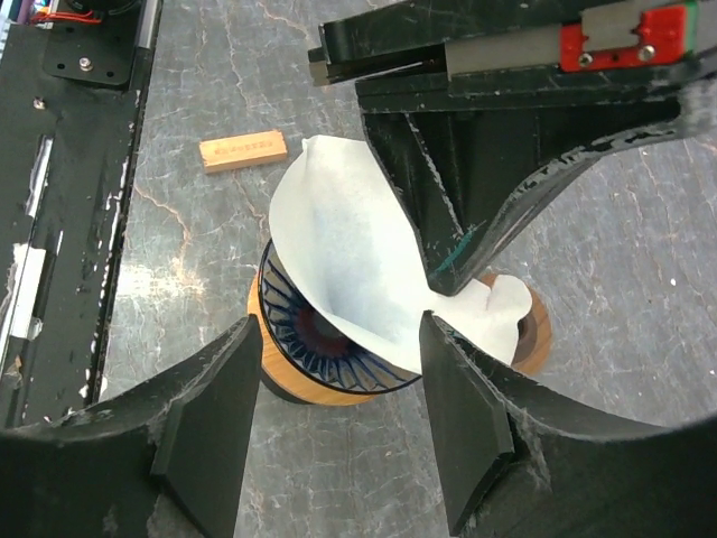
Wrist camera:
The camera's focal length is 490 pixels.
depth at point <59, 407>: 13.5 inches
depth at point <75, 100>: 16.3 inches
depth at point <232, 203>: 16.7 inches
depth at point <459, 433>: 3.9 inches
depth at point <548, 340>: 17.7 inches
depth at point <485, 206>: 5.9 inches
